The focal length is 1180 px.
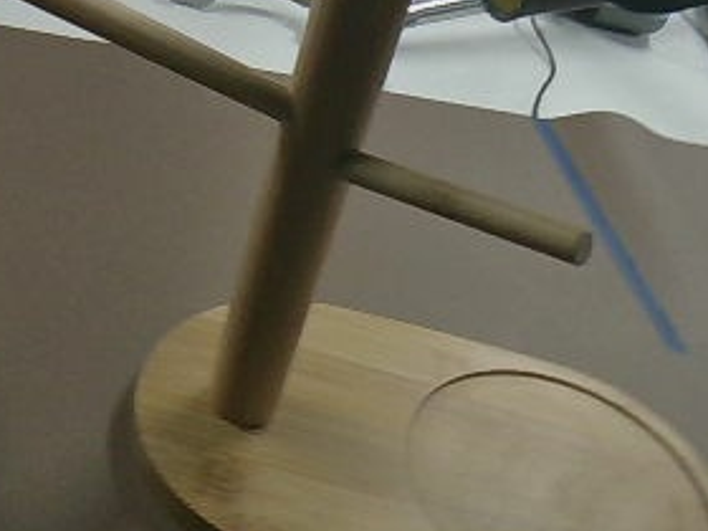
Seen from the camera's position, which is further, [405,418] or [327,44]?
[405,418]

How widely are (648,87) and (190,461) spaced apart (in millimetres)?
747

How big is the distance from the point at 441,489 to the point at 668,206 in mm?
290

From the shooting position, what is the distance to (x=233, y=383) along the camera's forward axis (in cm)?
38.1

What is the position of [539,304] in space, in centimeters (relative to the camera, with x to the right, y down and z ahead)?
(8.2, 1.7, 51.8)

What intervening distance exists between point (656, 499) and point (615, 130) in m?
0.303

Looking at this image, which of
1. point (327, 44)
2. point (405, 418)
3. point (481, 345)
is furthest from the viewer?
point (481, 345)

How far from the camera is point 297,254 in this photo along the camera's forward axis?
34.7cm

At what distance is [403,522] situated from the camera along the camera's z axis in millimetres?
381

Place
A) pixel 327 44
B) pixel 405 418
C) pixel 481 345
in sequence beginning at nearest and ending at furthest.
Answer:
pixel 327 44 → pixel 405 418 → pixel 481 345

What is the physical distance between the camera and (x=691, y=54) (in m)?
1.112

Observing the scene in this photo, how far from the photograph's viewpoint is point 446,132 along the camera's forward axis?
618 mm

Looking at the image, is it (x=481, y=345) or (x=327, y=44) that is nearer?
(x=327, y=44)

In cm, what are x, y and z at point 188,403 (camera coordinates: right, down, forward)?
(-5.5, 4.6, 39.7)

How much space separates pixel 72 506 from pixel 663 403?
0.250 m

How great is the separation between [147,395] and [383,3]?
16.0 cm

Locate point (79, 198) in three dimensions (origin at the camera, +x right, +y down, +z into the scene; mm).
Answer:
(-107, -26, 484)

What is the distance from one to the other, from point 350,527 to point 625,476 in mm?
119

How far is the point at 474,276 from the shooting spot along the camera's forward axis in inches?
20.51

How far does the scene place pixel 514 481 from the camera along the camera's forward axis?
1.349 feet

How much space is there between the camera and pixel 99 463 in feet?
1.237

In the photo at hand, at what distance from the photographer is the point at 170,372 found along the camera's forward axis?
15.97 inches
